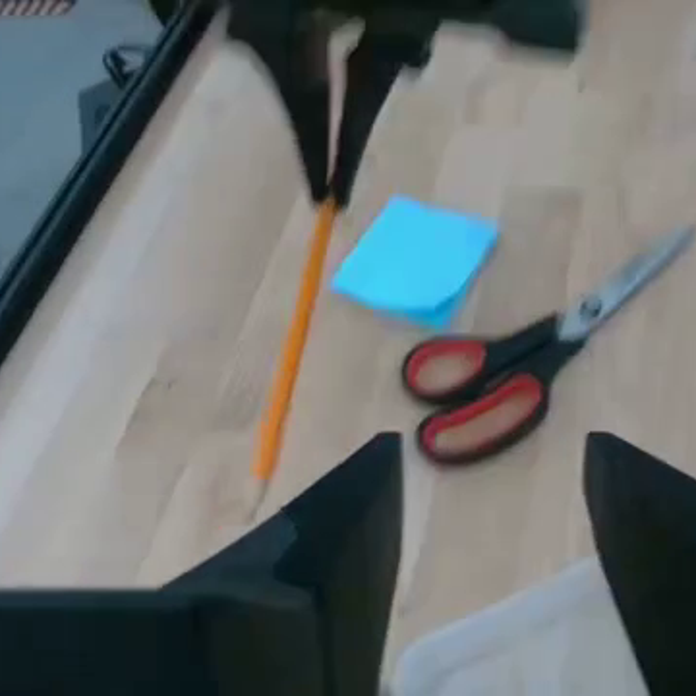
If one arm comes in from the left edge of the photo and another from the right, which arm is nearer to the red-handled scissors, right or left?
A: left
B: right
B

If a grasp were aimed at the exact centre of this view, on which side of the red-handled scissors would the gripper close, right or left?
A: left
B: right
A

